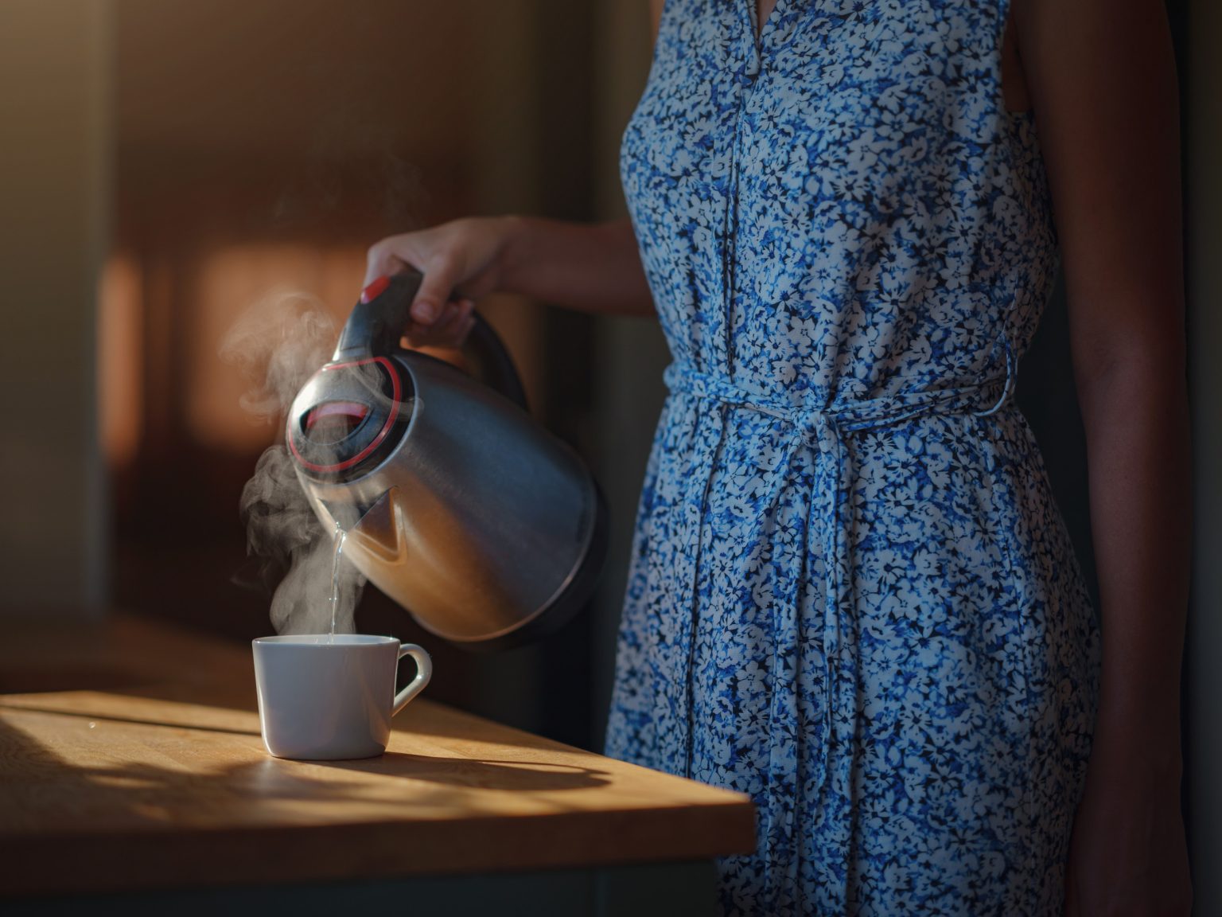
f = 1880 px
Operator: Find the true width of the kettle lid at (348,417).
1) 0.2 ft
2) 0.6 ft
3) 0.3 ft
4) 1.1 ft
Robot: 3)
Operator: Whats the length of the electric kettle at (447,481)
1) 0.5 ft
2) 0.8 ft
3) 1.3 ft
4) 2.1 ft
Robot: 2)
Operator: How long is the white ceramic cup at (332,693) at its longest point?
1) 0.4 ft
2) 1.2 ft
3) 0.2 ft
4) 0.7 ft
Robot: 1)
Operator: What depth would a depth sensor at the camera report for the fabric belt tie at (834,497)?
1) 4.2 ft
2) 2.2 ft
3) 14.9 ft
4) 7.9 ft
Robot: 1)
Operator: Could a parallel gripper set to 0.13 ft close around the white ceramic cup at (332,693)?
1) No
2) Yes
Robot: 1)
